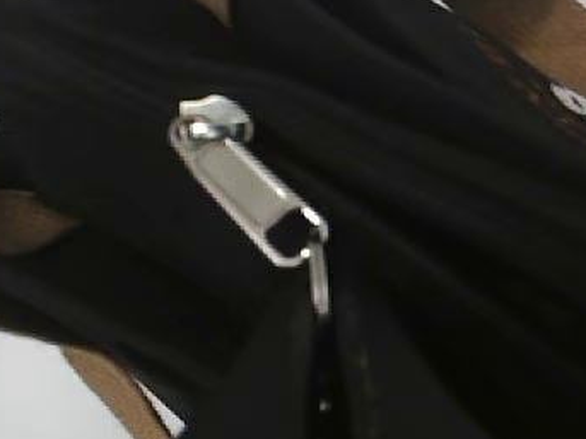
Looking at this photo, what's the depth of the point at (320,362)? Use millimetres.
104
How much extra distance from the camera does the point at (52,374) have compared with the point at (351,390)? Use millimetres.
275
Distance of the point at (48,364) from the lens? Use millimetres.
366
